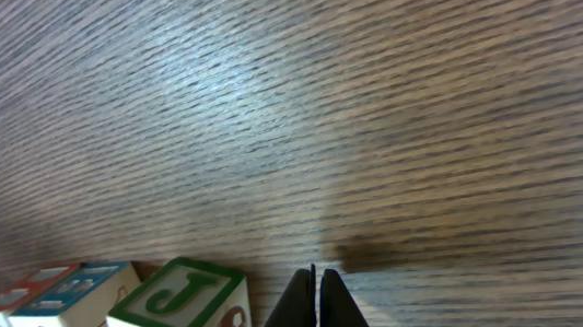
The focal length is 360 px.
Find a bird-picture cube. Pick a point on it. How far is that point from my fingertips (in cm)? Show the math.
Where the fingertips would meet: at (316, 285), depth ≈ 9.5 cm
Bird-picture cube: at (183, 315), depth ≈ 9.9 cm
Ahead = object depth - fingertip depth = 9.9 - 9.5 = 0.4 cm
Right of the fingertips ≈ -3.8 cm
Down from the fingertips ≈ 1.0 cm
Straight-line distance = sqrt(ahead^2 + right^2 + down^2) = sqrt(0.4^2 + (-3.8)^2 + 1.0^2) = 3.9 cm
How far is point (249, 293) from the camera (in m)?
0.12
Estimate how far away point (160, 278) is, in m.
0.12
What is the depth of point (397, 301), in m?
0.10
